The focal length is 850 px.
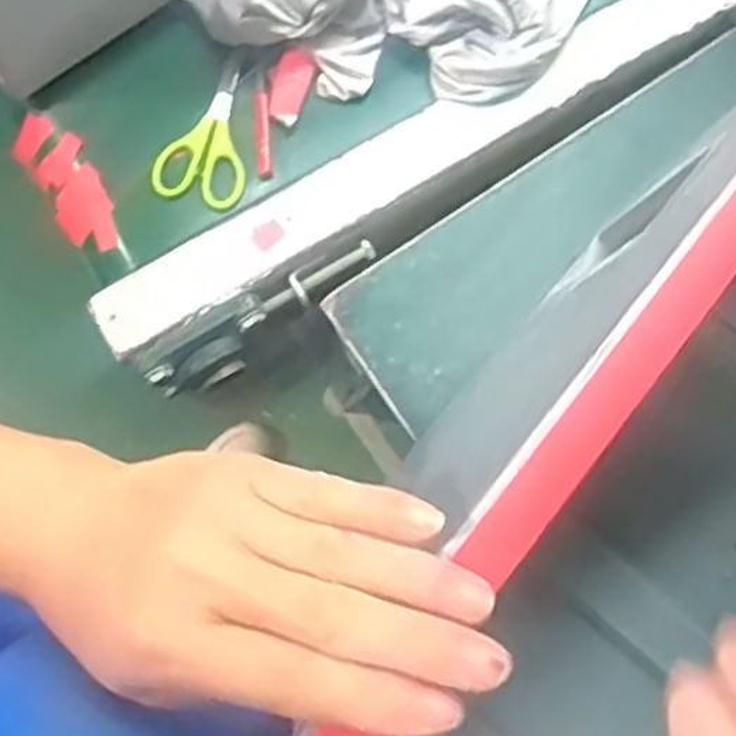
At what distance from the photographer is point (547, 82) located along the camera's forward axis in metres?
0.583

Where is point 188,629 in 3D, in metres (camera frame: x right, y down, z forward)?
(-0.047, 0.066, 0.235)

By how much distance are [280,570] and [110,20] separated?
1.500 ft

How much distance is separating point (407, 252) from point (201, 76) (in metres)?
0.190

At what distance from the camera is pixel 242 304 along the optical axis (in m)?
0.555

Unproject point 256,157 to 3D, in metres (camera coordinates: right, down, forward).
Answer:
(-0.076, -0.144, 0.565)

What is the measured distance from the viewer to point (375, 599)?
23.3 cm

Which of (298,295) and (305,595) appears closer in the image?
(305,595)

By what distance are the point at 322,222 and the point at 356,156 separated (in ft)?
0.171

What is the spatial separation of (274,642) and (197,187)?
39.1cm

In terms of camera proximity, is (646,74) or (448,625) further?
(646,74)

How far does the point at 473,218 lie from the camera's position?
0.581 metres

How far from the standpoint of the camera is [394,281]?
1.875ft

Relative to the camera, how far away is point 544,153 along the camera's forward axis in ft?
1.916

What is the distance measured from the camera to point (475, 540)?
0.247 metres

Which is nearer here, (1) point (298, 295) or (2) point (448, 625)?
(2) point (448, 625)

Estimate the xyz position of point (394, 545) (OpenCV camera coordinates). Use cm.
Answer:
(0.7, 4.7, 24.0)

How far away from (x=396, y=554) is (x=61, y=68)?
18.28 inches

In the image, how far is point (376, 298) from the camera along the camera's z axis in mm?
568

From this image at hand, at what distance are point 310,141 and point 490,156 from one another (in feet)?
0.412

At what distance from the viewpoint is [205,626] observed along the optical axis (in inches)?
9.25
